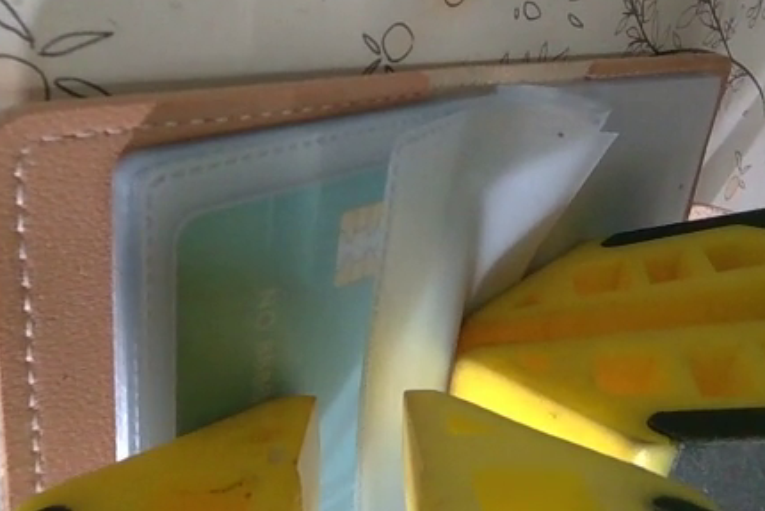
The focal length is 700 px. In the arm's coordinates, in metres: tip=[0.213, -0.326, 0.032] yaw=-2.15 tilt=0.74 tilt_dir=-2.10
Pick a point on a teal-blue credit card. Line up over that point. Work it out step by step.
Teal-blue credit card: pixel (278, 269)
Going straight down, the gripper lands at: (325, 398)
Error right in the image: about -0.005 m
Error up in the image: about 0.023 m
Image right, in the arm's axes = (cos(yaw), sin(yaw)) = (cos(-2.15), sin(-2.15)) = (-0.547, -0.837)
Image up, in the arm's axes = (-sin(yaw), cos(yaw)) = (0.837, -0.547)
Move = error right * image right + error up * image up = -0.005 * (-0.547, -0.837) + 0.023 * (0.837, -0.547) = (0.022, -0.008) m
New position = tip + move = (0.213, -0.326) + (0.022, -0.008) = (0.235, -0.334) m
Distance to move = sqrt(0.022^2 + (-0.008)^2) = 0.023 m
Already lined up (within 0.02 m)? 0.023 >= 0.02, so no
